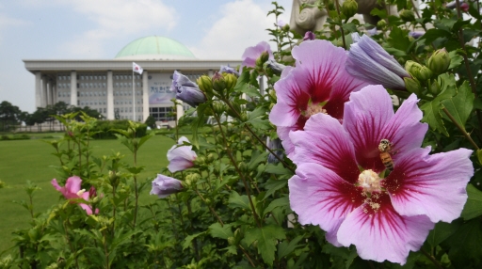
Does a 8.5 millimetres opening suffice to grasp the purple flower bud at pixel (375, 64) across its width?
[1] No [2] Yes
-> 1
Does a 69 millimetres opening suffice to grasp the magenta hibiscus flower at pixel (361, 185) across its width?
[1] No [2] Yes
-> 1
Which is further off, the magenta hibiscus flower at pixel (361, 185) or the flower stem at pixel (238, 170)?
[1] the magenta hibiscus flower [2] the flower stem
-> 2
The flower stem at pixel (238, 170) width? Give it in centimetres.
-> 0.3 centimetres.
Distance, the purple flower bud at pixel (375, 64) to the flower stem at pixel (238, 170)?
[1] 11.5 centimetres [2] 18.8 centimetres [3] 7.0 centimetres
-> 2
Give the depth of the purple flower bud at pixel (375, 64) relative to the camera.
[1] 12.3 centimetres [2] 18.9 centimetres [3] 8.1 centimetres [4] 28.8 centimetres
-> 4
